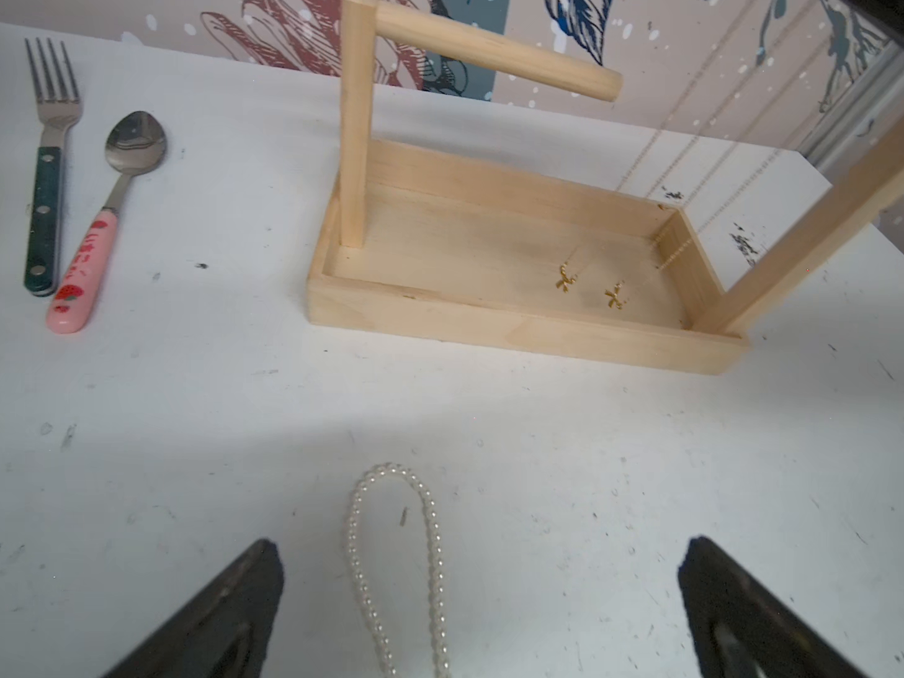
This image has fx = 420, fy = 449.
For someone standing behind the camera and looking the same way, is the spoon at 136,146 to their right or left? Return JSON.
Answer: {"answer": "left"}
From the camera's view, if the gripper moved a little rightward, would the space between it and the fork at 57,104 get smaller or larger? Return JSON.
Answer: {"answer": "larger"}
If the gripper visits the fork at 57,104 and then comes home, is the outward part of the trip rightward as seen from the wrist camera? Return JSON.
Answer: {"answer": "no"}
